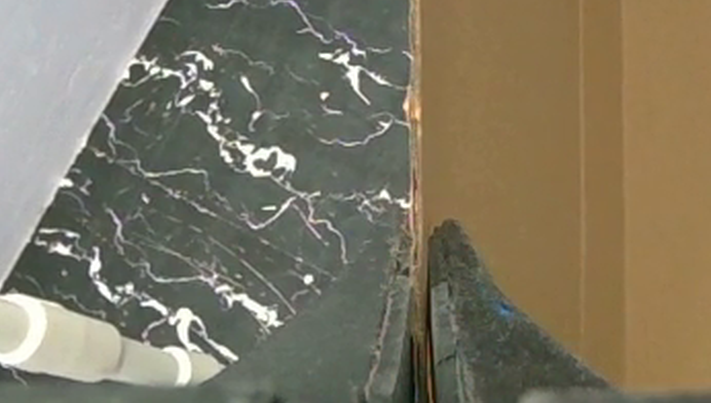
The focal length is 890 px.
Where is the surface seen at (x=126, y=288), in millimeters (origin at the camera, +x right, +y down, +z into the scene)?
(-168, 63, 683)

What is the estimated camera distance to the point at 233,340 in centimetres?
62.7

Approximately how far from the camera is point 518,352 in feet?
0.285

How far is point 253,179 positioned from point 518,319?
0.573 metres

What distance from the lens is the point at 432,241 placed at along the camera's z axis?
4.97 inches

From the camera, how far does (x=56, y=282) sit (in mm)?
716

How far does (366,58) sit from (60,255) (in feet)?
0.947

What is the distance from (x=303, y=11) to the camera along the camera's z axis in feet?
2.270

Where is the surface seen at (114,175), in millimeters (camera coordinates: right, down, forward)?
(-190, -22, 725)

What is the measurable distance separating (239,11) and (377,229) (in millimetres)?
239

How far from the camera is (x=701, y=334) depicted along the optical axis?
0.380m

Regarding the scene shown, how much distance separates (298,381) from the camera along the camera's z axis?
0.081 metres

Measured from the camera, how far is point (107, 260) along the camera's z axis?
0.700 m

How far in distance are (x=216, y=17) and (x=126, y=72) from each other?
9.2cm

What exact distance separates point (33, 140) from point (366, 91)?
0.275m

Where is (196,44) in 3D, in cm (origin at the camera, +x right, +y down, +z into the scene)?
(-12.8, -12.9, 73.0)

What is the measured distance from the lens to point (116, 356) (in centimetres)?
52.1

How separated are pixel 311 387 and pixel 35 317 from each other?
0.427m
